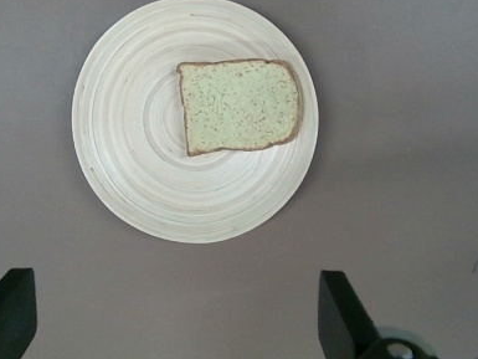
How close are the fingertips to the slice located at (243,104), distance-wise? [millimetres] Digits only. 423
Is the plate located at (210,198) beyond where the jaws end up after a 200 mm advance along their pointing direction? (yes/no) Yes.
Is the pointing axis of your fingers within 40 mm of the plate? (yes/no) No.
